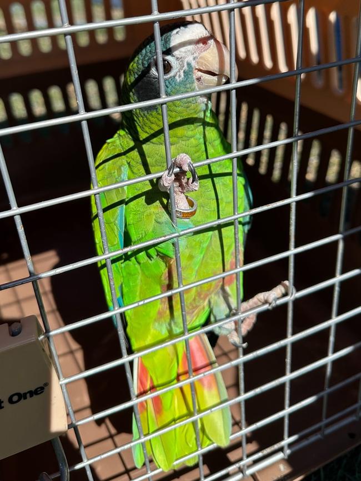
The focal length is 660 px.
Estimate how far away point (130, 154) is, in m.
0.509
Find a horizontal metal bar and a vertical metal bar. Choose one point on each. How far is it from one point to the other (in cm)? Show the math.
Horizontal metal bar: at (209, 329), depth ≈ 40.1 cm
Vertical metal bar: at (174, 220), depth ≈ 37.3 cm
Gap in the image plane ≈ 6.8 cm
Depth gap = 40.1 − 37.3 = 2.8 cm
Straight-line distance = √(gap in the image plane² + depth gap²) = √(6.8² + 2.8²) = 7.4 cm
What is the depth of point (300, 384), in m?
0.579
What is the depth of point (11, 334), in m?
0.358
